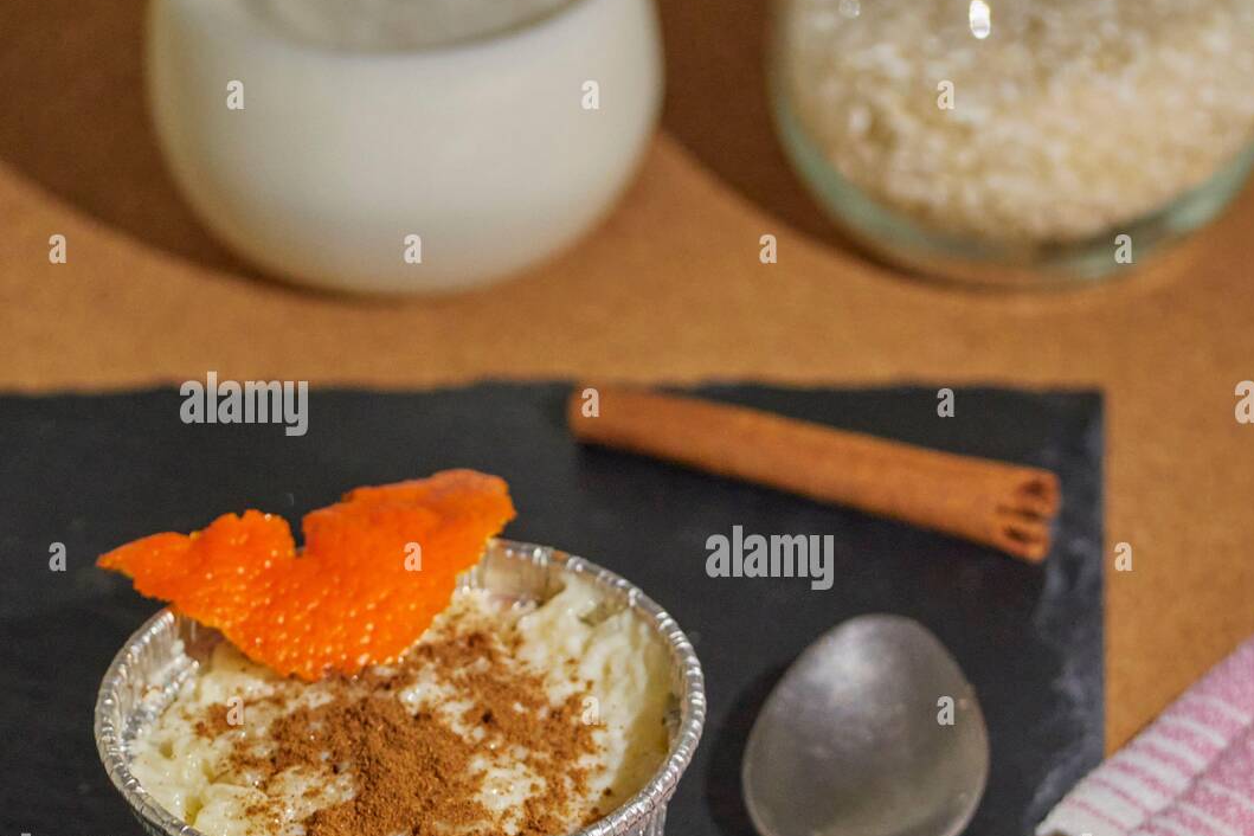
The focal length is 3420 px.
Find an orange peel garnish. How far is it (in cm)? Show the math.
Position in the image: (332, 574)
Endpoints: (140, 593), (513, 516)
Apparent size = √((513 − 140)² + (593 − 516)²) = 381 px
Physical size ≈ 5.1 cm
Distance from the camera = focal length × physical size / apparent size = 3420 × 5.1 / 381 = 45.8 cm
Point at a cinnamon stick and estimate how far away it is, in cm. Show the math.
Position in the image: (830, 463)
Endpoints: (567, 404), (1052, 514)
Apparent size = √((1052 − 567)² + (514 − 404)²) = 497 px
Physical size ≈ 8.0 cm
Distance from the camera = focal length × physical size / apparent size = 3420 × 8.0 / 497 = 55.1 cm
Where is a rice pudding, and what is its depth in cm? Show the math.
Position in the image: (424, 738)
Endpoints: (147, 789), (668, 696)
Apparent size = √((668 − 147)² + (789 − 696)²) = 529 px
Physical size ≈ 7.0 cm
Distance from the camera = focal length × physical size / apparent size = 3420 × 7.0 / 529 = 45.3 cm
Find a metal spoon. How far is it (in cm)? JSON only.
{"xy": [850, 818], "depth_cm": 48.7}
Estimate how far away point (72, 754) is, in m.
0.500
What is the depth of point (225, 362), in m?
0.609
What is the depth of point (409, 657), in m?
0.464
